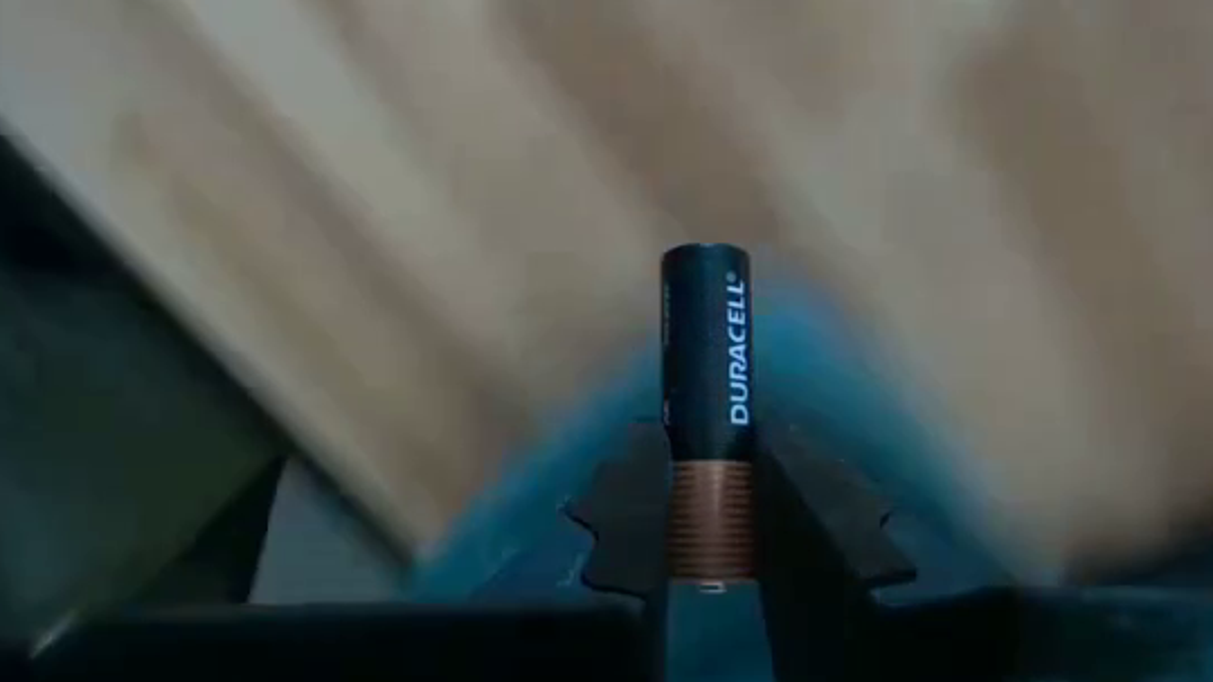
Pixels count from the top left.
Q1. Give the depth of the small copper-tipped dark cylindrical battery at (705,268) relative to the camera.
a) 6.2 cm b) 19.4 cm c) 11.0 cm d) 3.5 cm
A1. c

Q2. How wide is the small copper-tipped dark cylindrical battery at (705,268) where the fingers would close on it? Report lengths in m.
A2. 0.013 m

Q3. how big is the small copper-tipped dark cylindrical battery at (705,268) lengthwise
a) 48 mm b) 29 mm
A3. a

